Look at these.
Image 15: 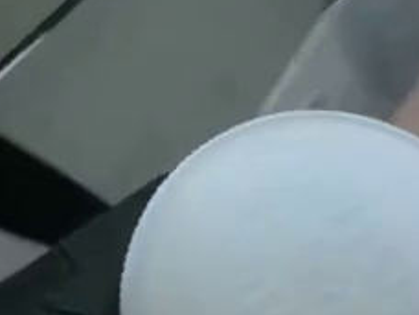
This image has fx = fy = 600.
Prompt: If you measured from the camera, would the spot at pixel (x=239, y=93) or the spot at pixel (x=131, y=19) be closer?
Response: The spot at pixel (x=239, y=93).

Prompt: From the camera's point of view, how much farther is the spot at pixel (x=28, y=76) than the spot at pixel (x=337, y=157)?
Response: About 168 centimeters.

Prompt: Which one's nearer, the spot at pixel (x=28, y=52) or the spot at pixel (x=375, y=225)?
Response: The spot at pixel (x=375, y=225).

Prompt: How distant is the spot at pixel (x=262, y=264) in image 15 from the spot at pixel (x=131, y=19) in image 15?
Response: About 174 centimeters.

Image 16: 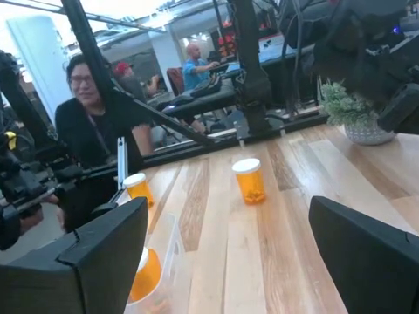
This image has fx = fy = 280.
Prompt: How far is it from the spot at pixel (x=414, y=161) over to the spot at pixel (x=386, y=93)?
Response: About 15 centimeters.

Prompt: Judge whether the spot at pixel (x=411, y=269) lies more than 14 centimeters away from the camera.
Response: No.

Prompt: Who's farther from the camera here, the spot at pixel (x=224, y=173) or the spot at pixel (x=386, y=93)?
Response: The spot at pixel (x=224, y=173).

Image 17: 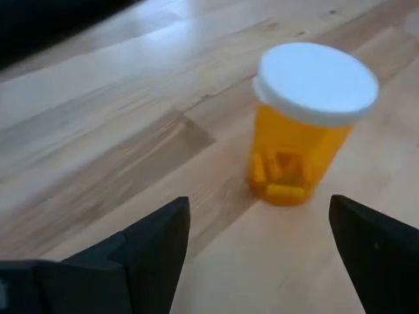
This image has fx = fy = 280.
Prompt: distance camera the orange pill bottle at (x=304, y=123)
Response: About 9 centimeters.

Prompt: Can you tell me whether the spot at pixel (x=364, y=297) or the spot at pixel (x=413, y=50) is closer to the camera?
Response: The spot at pixel (x=364, y=297).

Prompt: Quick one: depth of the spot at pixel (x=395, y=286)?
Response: About 6 centimeters.

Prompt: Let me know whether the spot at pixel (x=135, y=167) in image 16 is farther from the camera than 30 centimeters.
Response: Yes.

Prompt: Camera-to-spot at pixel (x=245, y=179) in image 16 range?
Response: About 45 centimeters.

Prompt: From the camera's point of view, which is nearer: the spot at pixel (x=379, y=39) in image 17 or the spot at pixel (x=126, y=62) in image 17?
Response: The spot at pixel (x=126, y=62) in image 17.

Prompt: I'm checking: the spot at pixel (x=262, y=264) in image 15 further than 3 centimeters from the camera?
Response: Yes.

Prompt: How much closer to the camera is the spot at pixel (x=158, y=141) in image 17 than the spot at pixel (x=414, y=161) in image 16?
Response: 28 centimeters.

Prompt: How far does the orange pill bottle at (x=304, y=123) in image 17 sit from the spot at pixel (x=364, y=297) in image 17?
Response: About 6 centimeters.

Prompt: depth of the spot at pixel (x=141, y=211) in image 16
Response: About 9 centimeters.

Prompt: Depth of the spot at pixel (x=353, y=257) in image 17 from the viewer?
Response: About 8 centimeters.

